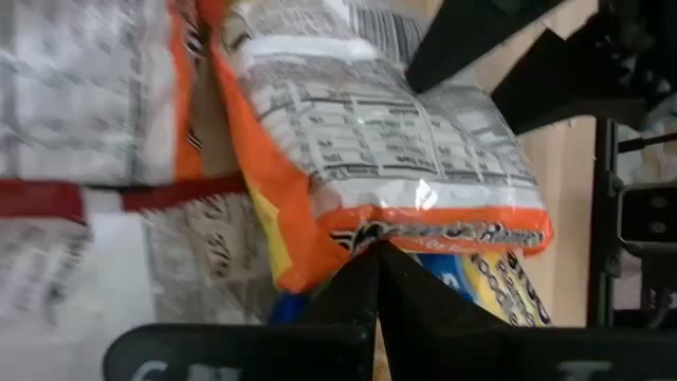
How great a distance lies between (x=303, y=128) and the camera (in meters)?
0.093

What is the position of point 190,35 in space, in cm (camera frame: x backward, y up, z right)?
(-9.9, 4.6, -4.4)

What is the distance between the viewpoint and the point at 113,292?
79mm

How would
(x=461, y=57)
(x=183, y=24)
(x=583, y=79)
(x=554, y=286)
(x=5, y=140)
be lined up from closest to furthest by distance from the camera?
(x=5, y=140) < (x=183, y=24) < (x=461, y=57) < (x=583, y=79) < (x=554, y=286)

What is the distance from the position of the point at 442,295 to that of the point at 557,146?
22.5 centimetres

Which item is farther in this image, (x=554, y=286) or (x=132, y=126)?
(x=554, y=286)

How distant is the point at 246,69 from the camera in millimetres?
96

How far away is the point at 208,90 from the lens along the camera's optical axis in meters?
0.103

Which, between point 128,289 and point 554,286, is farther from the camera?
point 554,286

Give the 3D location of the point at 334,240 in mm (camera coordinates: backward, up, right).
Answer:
(-88, -12, -2)

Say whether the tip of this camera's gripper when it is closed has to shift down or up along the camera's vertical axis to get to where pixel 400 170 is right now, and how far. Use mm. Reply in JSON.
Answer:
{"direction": "up", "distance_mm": 26}

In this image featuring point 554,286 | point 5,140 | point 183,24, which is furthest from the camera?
point 554,286

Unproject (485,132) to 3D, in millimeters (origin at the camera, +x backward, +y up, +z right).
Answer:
(-127, 23, 53)

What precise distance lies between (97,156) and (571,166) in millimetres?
281

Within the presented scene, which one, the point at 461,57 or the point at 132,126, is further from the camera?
the point at 461,57

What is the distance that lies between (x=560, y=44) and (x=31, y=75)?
0.210 meters

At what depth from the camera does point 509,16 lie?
0.111 m

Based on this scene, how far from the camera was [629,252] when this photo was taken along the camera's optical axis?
23.5 centimetres

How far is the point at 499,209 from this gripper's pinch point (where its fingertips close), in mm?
48

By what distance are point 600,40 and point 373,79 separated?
0.400 ft

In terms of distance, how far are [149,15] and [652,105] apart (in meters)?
0.206

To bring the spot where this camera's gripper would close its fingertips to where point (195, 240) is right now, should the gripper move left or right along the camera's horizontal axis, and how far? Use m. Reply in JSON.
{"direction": "left", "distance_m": 0.050}

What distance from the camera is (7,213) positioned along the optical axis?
7.6 cm

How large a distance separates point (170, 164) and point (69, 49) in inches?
1.36

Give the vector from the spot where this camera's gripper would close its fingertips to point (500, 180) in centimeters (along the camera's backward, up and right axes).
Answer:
(-1.2, 2.4, 4.7)

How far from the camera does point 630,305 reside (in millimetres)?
236

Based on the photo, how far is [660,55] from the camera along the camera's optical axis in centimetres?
14.2
